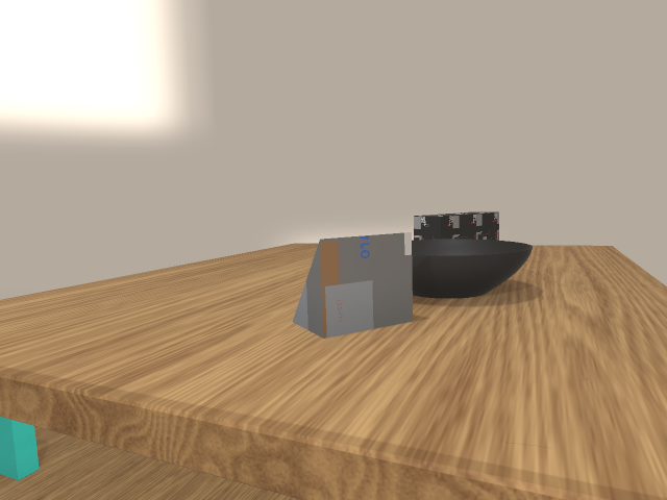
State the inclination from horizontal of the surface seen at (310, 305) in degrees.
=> approx. 90 deg
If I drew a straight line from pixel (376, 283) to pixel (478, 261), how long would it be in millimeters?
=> approx. 112 millimeters
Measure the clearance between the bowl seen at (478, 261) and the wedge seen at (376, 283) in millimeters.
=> approx. 36 millimeters
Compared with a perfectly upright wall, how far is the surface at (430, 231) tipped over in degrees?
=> approx. 0 deg
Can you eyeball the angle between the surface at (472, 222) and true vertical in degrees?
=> approx. 0 deg
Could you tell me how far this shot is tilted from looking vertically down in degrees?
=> approx. 84 deg
